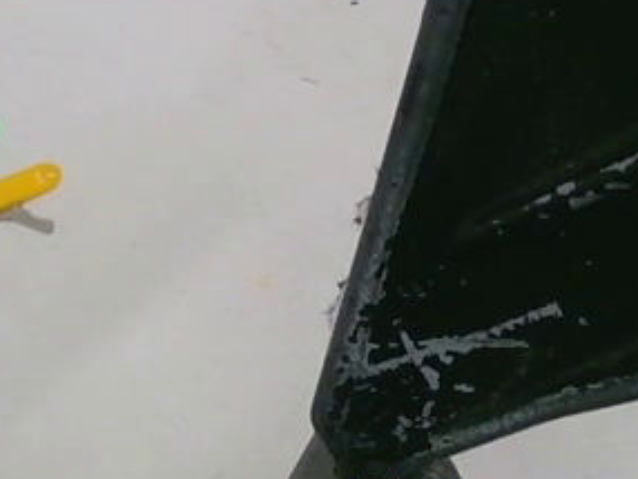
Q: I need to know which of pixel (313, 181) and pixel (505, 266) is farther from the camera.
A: Farther: pixel (313, 181)
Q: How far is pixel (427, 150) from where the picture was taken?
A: Depth: 3.7 in.
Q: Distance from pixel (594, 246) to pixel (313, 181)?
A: I get 16.0 in.
